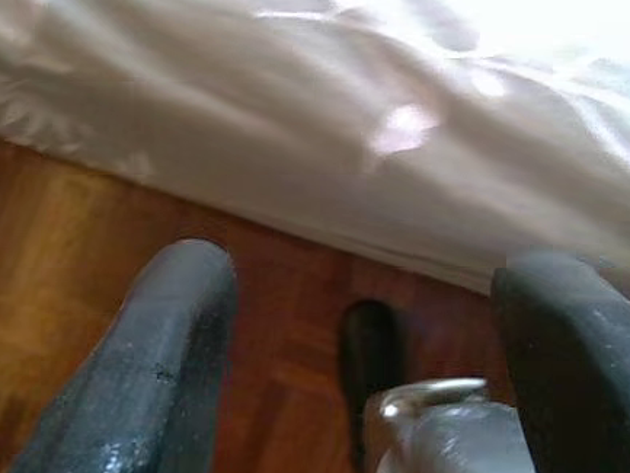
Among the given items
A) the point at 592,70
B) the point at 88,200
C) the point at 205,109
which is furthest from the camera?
the point at 88,200

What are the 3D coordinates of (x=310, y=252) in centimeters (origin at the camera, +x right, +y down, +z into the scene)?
(-0.7, 2.0, 73.1)

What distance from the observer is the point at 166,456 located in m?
0.061

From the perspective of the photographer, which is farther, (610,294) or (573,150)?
(573,150)

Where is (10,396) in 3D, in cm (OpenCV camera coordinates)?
(-40.0, 21.1, 76.3)

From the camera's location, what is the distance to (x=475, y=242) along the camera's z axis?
309 millimetres

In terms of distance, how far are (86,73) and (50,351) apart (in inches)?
22.30

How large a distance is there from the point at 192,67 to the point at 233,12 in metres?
0.034

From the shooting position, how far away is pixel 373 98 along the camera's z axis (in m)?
0.269

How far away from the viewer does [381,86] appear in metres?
0.266

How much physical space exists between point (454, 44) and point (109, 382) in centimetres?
23.5

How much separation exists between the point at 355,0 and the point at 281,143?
0.251 feet

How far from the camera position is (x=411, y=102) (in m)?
0.266

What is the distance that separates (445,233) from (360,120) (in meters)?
0.083

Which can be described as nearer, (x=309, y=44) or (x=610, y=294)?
(x=610, y=294)

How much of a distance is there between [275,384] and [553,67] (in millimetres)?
567

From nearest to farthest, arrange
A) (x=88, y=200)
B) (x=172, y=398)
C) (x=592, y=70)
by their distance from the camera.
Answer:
1. (x=172, y=398)
2. (x=592, y=70)
3. (x=88, y=200)

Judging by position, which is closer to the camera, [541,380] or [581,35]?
[541,380]

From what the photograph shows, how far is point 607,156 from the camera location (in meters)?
0.256

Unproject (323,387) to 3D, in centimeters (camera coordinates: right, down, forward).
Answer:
(1.0, 19.0, 72.7)

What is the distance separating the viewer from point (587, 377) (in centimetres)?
6.9

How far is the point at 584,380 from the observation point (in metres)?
0.070

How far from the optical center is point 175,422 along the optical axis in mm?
63
